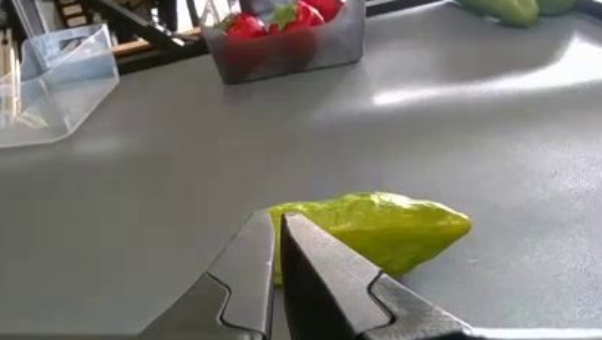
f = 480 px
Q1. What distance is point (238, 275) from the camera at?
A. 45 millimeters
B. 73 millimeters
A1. B.

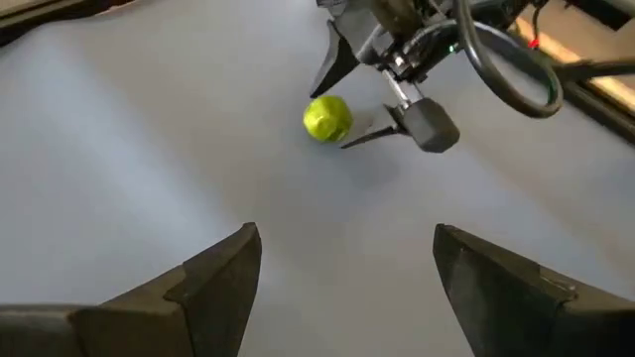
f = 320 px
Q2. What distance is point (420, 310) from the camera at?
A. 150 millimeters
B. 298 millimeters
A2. B.

